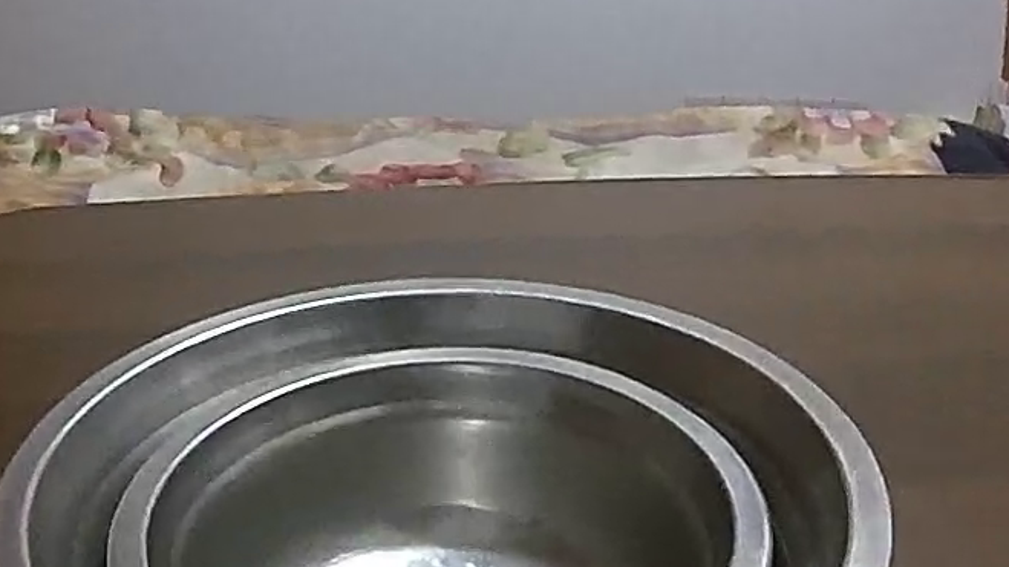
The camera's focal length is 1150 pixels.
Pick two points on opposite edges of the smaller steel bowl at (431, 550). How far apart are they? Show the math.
True span ≈ 12.7 cm
Edges: (107, 556), (770, 556)
Span in pixels = 770 - 107 = 663 px
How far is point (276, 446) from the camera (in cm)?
25.4
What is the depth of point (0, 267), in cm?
52.8
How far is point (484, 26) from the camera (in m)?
2.165
